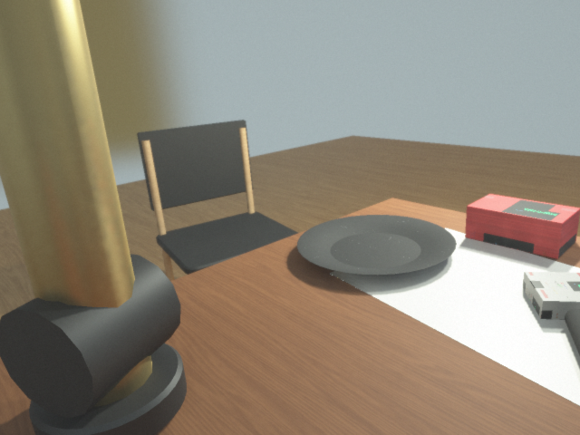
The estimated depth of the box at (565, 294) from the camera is 0.521 m.
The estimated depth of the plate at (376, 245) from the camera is 0.771 m.
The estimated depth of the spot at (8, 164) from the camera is 0.333 m.
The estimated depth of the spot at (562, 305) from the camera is 0.510 m.
